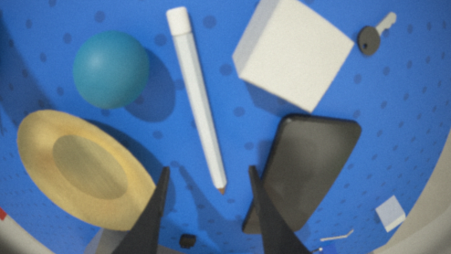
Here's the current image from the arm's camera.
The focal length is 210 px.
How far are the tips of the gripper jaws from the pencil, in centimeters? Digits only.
5.2
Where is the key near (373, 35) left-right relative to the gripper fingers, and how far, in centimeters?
right by 10.3
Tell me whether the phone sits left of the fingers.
nope
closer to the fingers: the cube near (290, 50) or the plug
cube
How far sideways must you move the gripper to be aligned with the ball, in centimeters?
left by 4.0
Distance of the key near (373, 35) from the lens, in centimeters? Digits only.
9.3
